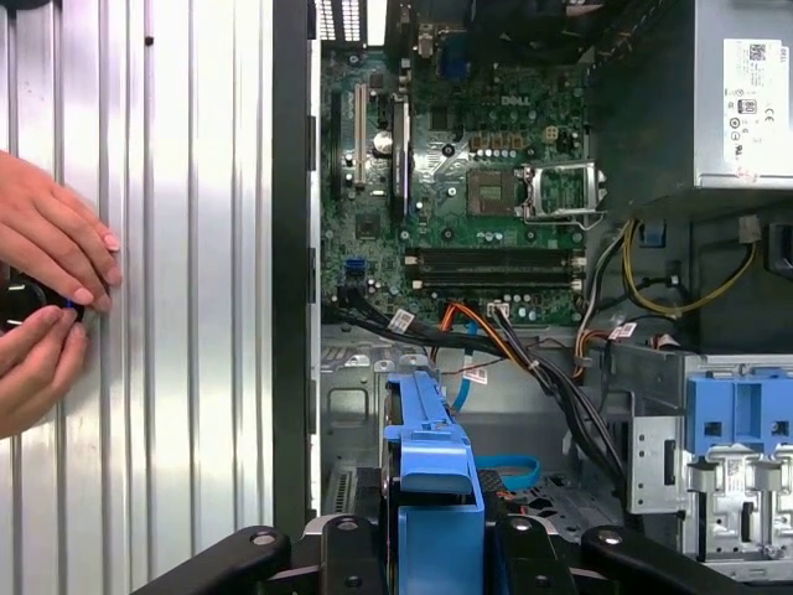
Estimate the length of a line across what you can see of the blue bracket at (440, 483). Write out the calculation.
Actual size ≈ 1.8 cm
Edge pixels: (400, 487), (477, 480)
Apparent size = √((477 - 400)² + (487 - 480)²) = 77 px
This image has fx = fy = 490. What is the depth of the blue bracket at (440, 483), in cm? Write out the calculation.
Depth = focal length · actual size / apparent size = 490 · 1.8 / 77 = 11.5 cm
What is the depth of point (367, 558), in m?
0.094
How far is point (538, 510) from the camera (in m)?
0.405
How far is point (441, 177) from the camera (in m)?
0.440
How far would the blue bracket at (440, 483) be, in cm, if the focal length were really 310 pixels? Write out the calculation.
Depth = focal length · actual size / apparent size = 310 · 1.8 / 77 = 7.2 cm
